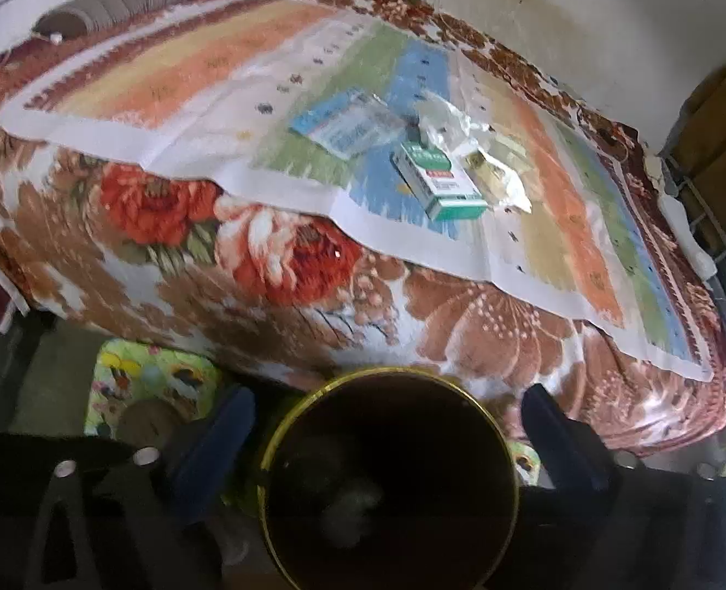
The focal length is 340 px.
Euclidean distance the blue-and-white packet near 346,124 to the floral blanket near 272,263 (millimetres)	195
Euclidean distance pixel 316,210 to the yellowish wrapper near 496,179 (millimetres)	229
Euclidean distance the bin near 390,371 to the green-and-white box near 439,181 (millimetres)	197
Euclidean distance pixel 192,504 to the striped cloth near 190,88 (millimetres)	442
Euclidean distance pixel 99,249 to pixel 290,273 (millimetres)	216
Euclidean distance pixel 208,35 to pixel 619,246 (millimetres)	894
